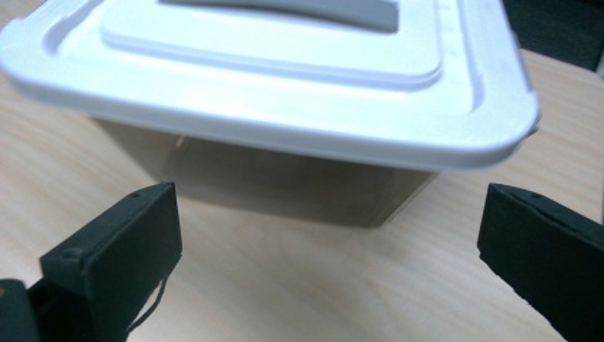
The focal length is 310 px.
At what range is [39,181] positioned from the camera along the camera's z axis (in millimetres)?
252

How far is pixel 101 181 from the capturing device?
253 millimetres

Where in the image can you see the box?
(284,93)

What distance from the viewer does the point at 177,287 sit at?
0.21 metres

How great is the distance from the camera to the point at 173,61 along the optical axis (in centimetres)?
14.1

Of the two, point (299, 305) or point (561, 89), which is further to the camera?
point (561, 89)

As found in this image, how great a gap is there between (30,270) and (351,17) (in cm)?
26.6

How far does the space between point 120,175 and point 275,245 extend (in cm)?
14.4

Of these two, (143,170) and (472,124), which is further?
(143,170)

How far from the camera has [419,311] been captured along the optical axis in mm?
208

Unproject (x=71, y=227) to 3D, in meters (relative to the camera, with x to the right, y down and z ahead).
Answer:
(-0.173, 0.043, 0.232)

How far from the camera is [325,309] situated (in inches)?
8.13

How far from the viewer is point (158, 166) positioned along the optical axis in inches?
10.29

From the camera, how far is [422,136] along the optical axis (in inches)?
4.55

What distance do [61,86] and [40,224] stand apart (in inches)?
6.42

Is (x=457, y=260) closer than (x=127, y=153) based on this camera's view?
Yes

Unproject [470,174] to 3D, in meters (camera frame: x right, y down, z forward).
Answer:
(0.147, 0.003, 0.268)
